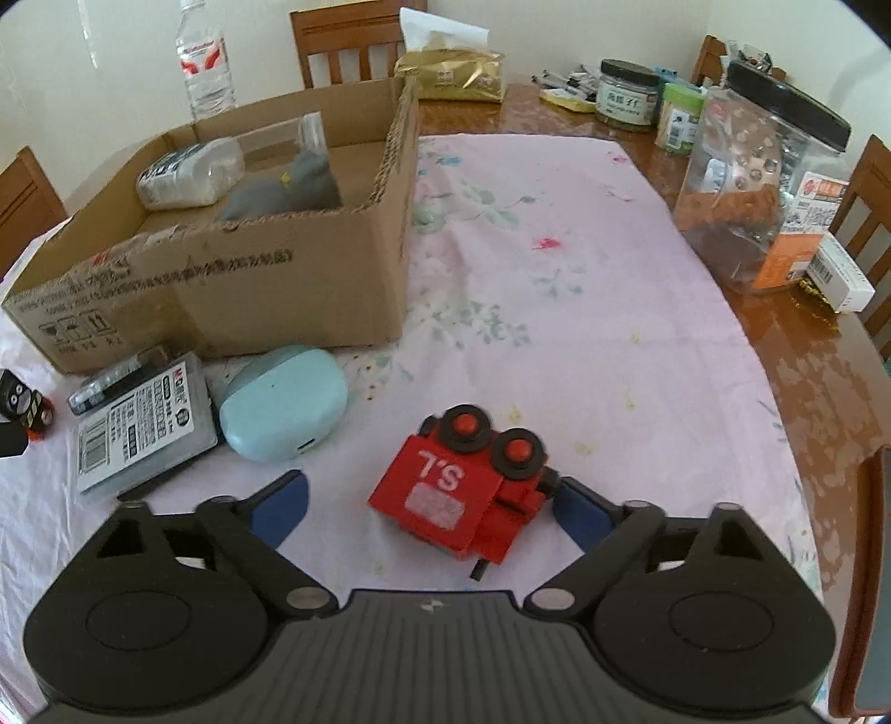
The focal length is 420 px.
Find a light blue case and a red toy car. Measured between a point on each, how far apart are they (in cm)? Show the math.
Light blue case: pixel (285, 400), depth ≈ 15.9 cm
Red toy car: pixel (465, 486), depth ≈ 12.8 cm
Gap in the image plane ≈ 7.4 cm
Depth gap = 15.9 − 12.8 = 3.1 cm
Distance = √(gap in the image plane² + depth gap²) = √(7.4² + 3.1²) = 8.0 cm
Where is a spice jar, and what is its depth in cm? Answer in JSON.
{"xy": [629, 86], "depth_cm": 32.4}
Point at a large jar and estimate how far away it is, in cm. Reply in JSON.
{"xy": [762, 224], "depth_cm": 18.4}
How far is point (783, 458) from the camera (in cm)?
14.8
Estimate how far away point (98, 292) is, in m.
0.149
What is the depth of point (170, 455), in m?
0.151
